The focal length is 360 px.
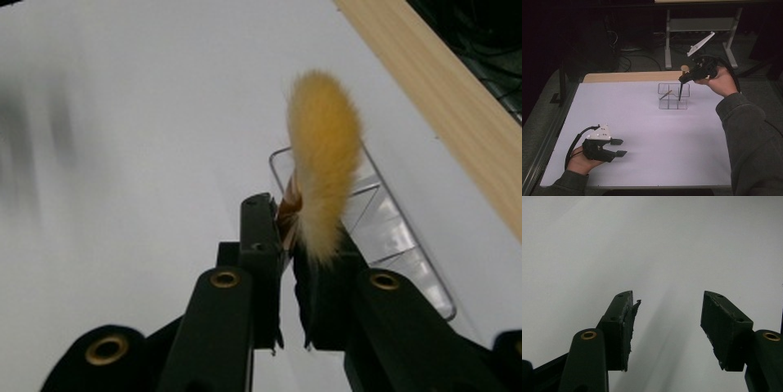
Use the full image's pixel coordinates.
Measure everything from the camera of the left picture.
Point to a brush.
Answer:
(322, 172)

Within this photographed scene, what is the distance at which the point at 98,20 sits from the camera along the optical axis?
0.425 metres

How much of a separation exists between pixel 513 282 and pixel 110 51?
0.464m

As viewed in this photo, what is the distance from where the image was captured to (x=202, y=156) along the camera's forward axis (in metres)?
0.346

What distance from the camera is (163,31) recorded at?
1.362ft

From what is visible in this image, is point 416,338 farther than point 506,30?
No

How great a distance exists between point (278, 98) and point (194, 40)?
0.423 feet

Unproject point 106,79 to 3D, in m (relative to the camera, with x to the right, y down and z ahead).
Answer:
(-0.173, -0.131, 0.388)

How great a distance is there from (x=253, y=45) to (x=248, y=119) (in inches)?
4.09

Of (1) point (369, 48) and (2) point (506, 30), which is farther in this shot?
(2) point (506, 30)

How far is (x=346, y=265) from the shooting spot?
7.7 centimetres

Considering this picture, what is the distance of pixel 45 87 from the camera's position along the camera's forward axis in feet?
1.264

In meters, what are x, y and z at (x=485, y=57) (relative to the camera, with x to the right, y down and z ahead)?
(0.936, -0.577, 1.512)

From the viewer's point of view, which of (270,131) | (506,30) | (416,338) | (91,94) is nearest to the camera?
(416,338)

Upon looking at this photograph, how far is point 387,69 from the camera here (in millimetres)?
422

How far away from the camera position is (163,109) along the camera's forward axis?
1.210 feet

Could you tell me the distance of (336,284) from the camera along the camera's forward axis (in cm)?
7.5

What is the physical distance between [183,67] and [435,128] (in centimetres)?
28.3
